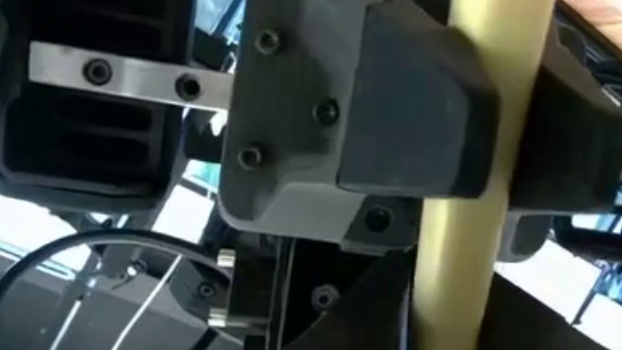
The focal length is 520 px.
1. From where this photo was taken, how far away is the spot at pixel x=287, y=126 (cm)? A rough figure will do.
The camera is 12 cm from the spot at pixel x=287, y=126.
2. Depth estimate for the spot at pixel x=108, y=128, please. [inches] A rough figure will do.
It's roughly 5 in from the lens.
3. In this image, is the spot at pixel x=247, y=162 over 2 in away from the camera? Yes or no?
yes
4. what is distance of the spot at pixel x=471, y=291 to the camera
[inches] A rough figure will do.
3 in or so.
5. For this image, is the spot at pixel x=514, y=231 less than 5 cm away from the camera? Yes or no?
no
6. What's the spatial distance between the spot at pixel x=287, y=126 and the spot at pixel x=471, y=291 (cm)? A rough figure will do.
Roughly 6 cm in a straight line.
